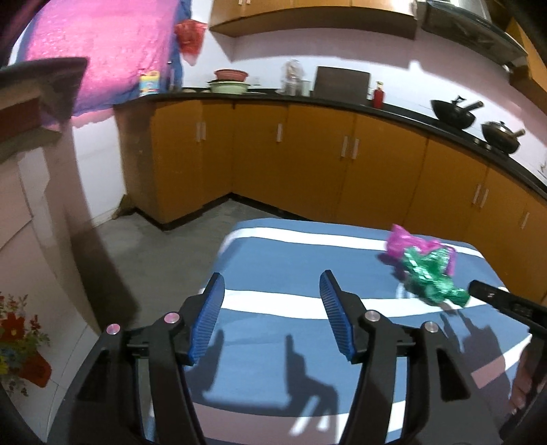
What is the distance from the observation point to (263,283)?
0.24 m

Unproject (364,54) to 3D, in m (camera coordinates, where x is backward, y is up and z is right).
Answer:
(-1.092, 1.250, 0.686)

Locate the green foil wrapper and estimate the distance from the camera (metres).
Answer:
(431,278), 0.214 metres

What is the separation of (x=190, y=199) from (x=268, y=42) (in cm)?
155.9

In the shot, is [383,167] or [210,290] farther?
[383,167]

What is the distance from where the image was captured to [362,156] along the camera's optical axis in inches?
38.05

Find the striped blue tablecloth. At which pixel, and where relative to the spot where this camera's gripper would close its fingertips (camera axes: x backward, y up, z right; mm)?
(284, 260), offset (-151, -17, 15)

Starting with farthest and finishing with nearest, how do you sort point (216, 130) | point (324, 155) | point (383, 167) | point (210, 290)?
point (216, 130), point (324, 155), point (383, 167), point (210, 290)

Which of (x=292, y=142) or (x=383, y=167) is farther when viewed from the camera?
(x=292, y=142)

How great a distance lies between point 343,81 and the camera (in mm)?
1243

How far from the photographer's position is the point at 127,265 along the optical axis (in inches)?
35.11

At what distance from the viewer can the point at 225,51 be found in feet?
4.92

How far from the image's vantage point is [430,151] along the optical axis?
76.6 centimetres

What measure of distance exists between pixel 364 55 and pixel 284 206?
1.32 m

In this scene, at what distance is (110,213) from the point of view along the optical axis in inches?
47.96

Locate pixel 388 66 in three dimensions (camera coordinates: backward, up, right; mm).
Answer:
(-1050, 1131, 837)

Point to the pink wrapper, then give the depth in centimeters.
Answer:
[401, 239], 26.2 centimeters

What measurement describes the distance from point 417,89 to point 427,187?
2.726 ft

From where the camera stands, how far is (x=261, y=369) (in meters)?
0.15

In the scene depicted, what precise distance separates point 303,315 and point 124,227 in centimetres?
140.5
